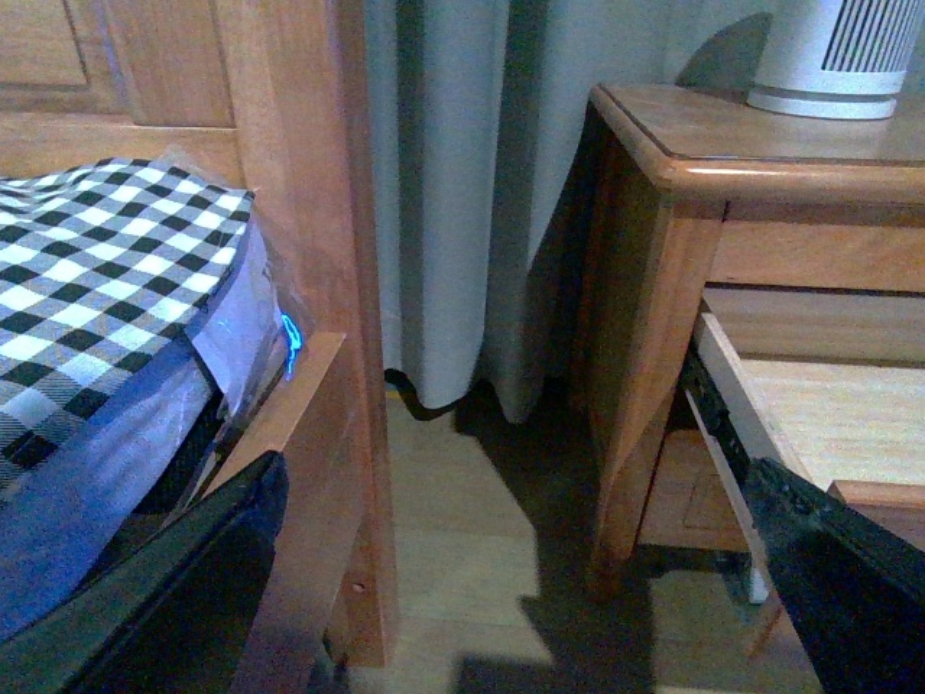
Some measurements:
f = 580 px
1. Can you see if the checked cover at (117, 246) is left of the fingertips?
a) Yes b) No
a
2. What is the remaining forward travel for the fingers to reach the checked cover at (117, 246)?
a) 17.3 cm b) 27.9 cm
a
